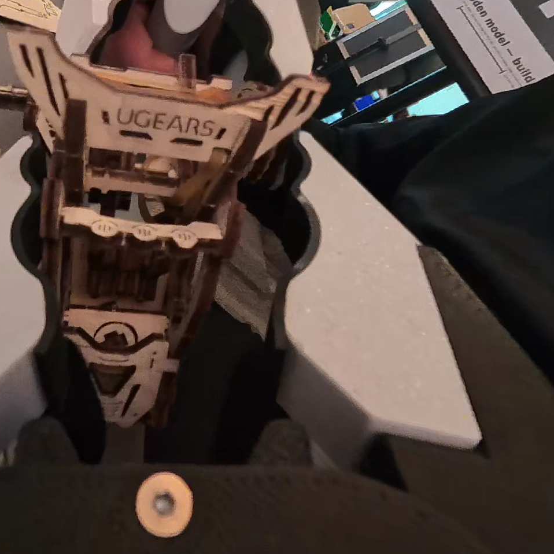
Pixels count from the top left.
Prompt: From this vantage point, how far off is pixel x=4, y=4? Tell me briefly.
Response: The estimated depth of pixel x=4, y=4 from the camera is 19.4 cm.

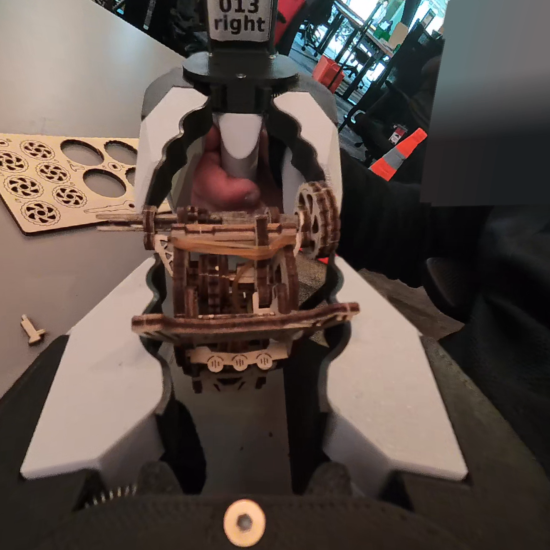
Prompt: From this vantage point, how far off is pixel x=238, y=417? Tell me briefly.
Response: The estimated depth of pixel x=238, y=417 from the camera is 20.1 cm.

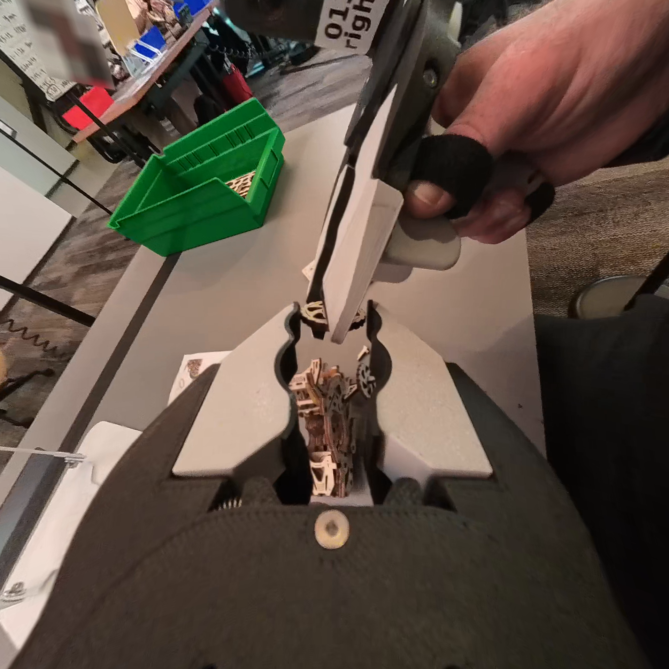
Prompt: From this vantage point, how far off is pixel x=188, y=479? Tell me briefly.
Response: The estimated depth of pixel x=188, y=479 from the camera is 6.1 cm.

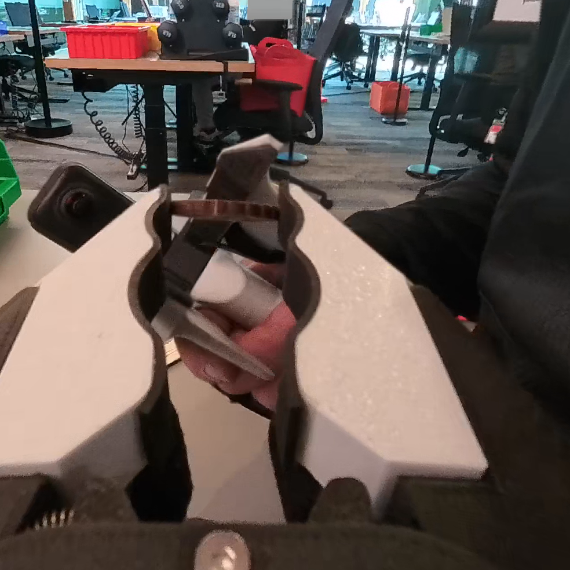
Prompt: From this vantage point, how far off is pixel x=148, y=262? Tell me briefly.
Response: The estimated depth of pixel x=148, y=262 from the camera is 9.7 cm.

